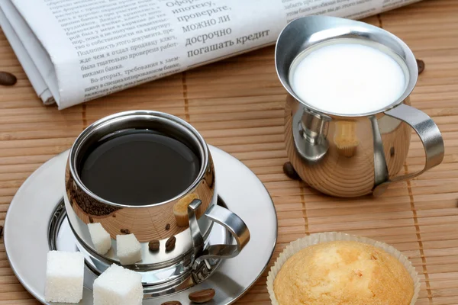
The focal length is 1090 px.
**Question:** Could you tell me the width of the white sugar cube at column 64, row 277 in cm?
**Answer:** 1.7 centimeters

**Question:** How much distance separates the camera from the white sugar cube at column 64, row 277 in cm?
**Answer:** 48.6 centimeters

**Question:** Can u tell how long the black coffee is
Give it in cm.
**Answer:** 5.3 centimeters

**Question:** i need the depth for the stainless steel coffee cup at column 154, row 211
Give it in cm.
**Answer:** 47.3 centimeters

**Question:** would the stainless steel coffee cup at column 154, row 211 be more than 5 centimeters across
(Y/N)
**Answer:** Y

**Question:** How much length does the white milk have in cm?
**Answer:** 5.8 centimeters

